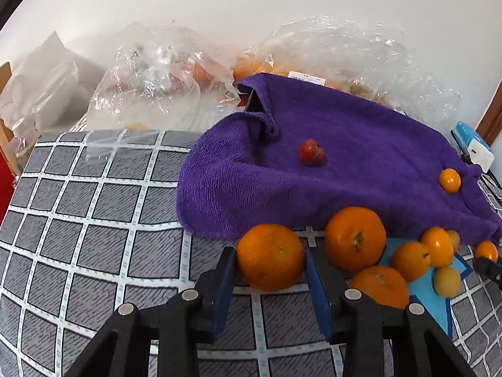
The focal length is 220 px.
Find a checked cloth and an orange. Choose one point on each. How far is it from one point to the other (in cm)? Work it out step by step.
Checked cloth: pixel (96, 235), depth ≈ 11.6 cm
Orange: pixel (270, 257), depth ≈ 10.4 cm
Offset in the image plane ≈ 12.2 cm
Depth offset = 11.6 − 10.4 = 1.2 cm
Distance = √(offset in the image plane² + depth offset²) = √(12.2² + 1.2²) = 12.3 cm
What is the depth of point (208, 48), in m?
0.251
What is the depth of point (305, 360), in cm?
9.6
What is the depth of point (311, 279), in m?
0.100
